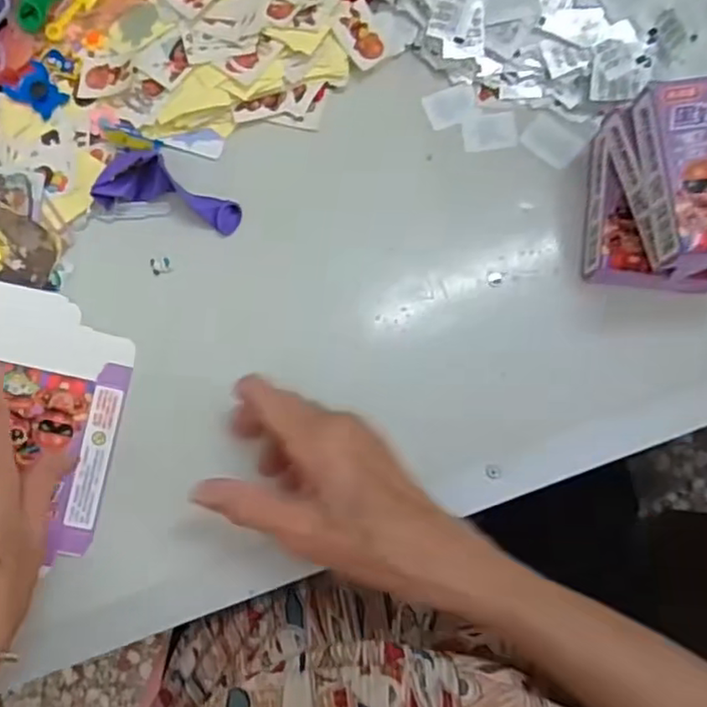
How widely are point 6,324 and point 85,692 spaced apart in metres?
0.783

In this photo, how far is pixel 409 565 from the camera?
298 millimetres

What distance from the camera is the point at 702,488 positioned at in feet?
3.475

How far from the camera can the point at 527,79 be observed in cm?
43.2

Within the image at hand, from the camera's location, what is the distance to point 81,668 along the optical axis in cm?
92.9

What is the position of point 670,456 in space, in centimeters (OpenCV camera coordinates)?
(43.5, 15.0, 104.0)

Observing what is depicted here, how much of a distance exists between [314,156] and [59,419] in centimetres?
23.1

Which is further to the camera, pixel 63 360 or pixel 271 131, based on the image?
pixel 271 131

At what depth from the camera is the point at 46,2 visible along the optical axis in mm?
426

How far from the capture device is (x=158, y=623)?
0.369 metres

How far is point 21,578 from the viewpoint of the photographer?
0.295m

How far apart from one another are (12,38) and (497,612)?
1.465 feet

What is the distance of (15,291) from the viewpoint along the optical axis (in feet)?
1.254

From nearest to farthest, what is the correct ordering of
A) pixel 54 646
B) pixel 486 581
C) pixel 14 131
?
pixel 486 581
pixel 54 646
pixel 14 131

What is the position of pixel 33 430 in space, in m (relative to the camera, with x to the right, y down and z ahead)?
(-0.190, 0.046, 0.363)

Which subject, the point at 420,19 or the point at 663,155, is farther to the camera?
the point at 420,19

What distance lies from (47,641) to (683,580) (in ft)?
3.300

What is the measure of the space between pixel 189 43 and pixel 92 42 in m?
0.070

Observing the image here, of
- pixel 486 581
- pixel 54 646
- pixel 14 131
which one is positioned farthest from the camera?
pixel 14 131

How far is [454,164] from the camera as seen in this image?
1.417ft

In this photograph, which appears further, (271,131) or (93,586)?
(271,131)

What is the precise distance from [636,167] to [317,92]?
188 mm

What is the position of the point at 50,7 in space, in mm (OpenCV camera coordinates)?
(-204, -232, 420)
